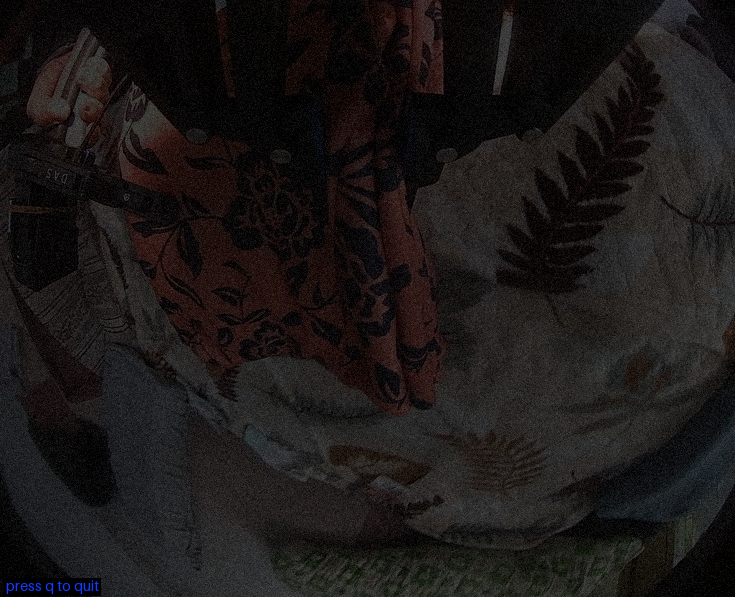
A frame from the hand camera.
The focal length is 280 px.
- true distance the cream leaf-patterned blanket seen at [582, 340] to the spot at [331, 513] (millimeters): 513
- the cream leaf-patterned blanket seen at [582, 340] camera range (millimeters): 157
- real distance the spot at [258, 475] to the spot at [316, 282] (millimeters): 521
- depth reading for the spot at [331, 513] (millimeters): 394
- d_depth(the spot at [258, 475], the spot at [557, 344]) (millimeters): 267
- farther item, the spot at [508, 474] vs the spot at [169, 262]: spot at [508, 474]
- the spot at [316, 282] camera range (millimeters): 156
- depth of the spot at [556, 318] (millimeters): 163
